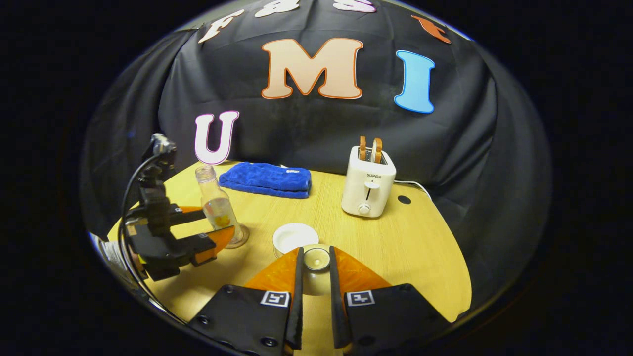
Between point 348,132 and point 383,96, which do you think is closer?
point 383,96

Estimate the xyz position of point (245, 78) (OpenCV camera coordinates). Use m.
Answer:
(-0.293, -0.487, 0.469)

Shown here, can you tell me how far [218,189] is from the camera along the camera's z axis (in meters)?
0.259

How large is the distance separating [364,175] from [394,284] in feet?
0.976

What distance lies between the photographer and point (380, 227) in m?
0.401

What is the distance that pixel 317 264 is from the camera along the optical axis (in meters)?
0.120

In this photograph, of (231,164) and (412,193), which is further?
(231,164)

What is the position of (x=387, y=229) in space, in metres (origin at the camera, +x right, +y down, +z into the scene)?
(0.197, 0.149, 0.391)

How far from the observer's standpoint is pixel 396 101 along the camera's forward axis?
1.499 feet

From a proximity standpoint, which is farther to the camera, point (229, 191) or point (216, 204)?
point (229, 191)

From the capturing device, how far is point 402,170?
579 millimetres

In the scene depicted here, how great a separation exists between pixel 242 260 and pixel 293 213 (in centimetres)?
21.3

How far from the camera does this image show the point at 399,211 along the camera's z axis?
18.28 inches

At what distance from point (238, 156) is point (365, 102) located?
63.8cm

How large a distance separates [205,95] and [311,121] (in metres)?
0.582

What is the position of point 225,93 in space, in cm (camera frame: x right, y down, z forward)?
(-40.8, -45.5, 51.7)

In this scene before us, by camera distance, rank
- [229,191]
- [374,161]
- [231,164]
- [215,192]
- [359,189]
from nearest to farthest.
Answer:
1. [215,192]
2. [359,189]
3. [374,161]
4. [229,191]
5. [231,164]

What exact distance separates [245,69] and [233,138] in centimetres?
37.2

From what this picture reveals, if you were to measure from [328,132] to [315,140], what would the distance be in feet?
0.215

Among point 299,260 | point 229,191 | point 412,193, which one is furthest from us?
point 412,193

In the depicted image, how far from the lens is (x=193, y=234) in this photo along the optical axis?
318mm

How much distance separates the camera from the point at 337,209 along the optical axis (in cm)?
47.2

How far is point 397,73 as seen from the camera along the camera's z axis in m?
0.390
